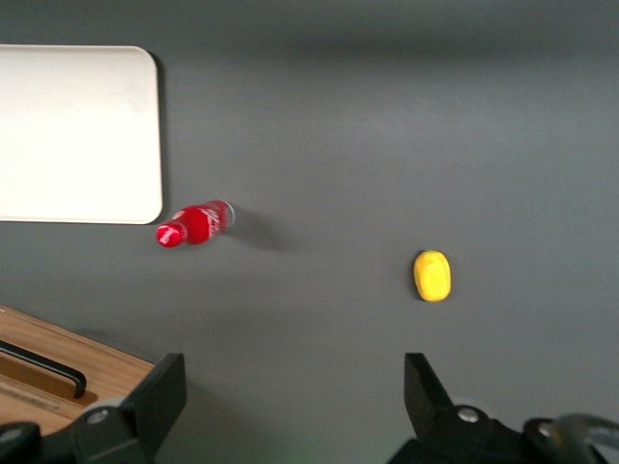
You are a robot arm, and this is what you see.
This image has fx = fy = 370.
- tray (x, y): (77, 135)
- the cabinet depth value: 0.501 m
